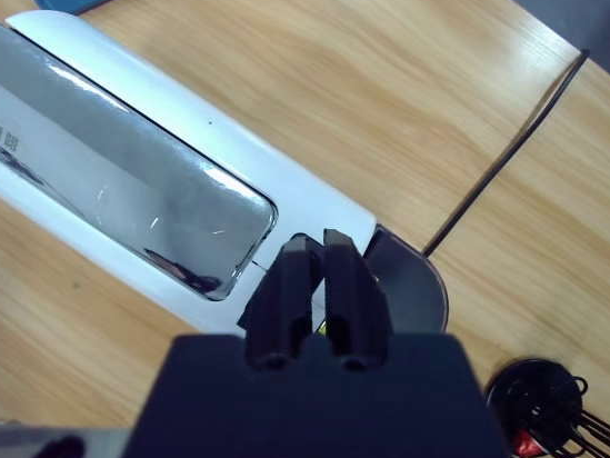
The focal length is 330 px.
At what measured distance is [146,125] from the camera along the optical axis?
145mm

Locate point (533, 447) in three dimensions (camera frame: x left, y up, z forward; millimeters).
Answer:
(-229, -217, 302)

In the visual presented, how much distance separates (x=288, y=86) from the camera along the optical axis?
0.367 meters

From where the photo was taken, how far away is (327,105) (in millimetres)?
366

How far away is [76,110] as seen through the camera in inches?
5.62

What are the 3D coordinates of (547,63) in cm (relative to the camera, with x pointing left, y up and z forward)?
(-26.5, 18.0, 36.4)

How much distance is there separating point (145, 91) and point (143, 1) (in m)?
0.305

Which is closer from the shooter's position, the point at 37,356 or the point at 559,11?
the point at 37,356

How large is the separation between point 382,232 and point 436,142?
0.219 meters

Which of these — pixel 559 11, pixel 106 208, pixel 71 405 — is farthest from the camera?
pixel 559 11

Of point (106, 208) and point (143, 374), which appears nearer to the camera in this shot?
point (106, 208)

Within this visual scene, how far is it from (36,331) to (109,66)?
13.45 inches

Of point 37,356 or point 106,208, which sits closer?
point 106,208

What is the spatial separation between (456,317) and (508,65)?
28.0 cm

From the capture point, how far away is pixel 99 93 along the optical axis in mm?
146

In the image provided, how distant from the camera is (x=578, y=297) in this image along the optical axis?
34.9 centimetres

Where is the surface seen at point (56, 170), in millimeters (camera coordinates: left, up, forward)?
(103, 24, 142)

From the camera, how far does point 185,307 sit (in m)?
0.147

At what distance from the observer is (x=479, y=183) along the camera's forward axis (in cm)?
35.8

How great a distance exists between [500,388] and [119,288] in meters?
0.426

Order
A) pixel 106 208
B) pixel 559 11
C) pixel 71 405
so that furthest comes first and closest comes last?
pixel 559 11, pixel 71 405, pixel 106 208

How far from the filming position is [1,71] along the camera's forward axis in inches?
5.62

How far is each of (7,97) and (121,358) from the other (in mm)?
297
